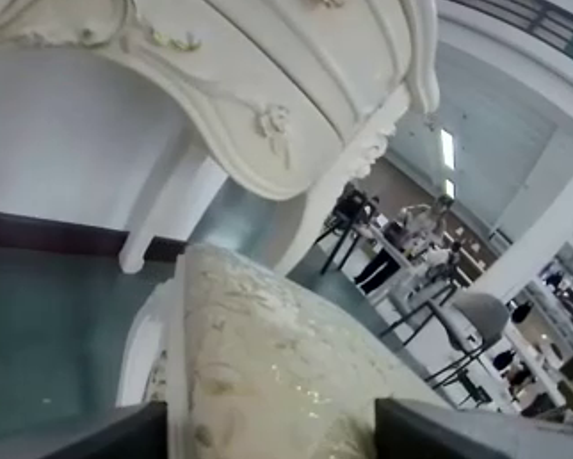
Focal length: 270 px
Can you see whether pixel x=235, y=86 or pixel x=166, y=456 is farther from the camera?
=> pixel x=235, y=86
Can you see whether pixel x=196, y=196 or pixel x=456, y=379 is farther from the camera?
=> pixel x=456, y=379
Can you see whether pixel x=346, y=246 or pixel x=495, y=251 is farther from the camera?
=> pixel x=495, y=251
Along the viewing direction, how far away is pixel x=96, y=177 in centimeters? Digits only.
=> 56
